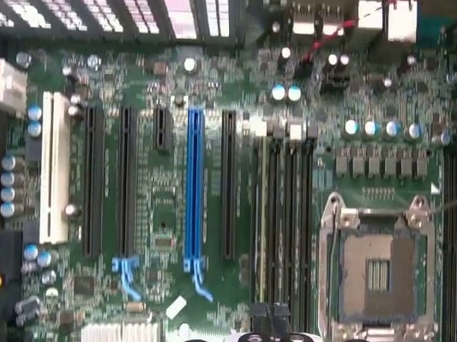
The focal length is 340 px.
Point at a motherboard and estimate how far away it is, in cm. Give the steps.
Location: (186, 184)
Opposite edges: (7, 225), (442, 225)
Size in pixels = 442 - 7 = 435 px
Physical size: about 27.1 cm
Distance from the camera = focal length * physical size / size in pixels = 340 * 27.1 / 435 = 21.2 cm
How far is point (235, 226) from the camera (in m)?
0.208
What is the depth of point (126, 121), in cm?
20.1
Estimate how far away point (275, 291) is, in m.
0.208
